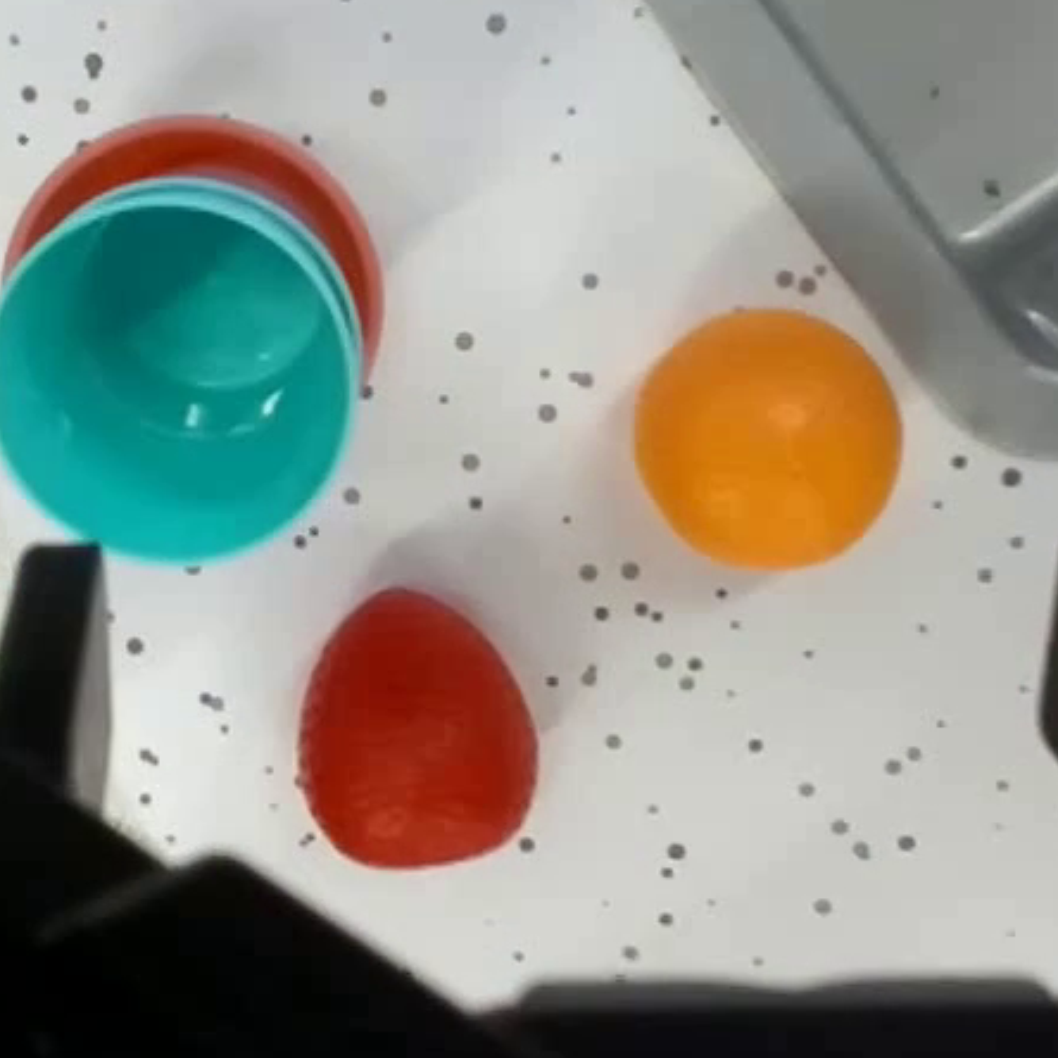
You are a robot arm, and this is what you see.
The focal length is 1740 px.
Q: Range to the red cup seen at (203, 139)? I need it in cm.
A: 27 cm.
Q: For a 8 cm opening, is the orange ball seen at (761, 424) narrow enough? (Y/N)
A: Y.
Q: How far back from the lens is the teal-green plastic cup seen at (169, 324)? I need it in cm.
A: 29 cm.
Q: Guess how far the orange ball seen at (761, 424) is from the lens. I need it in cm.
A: 27 cm.
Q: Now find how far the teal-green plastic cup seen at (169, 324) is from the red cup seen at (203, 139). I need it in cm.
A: 3 cm.
